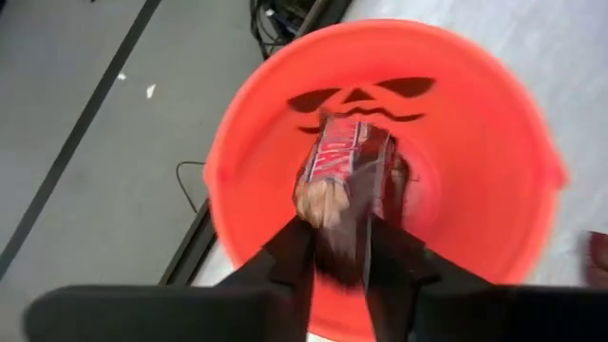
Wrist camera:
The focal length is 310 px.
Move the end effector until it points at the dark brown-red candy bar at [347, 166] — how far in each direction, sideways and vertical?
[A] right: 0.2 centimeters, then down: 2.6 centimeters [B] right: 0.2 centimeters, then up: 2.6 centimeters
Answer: B
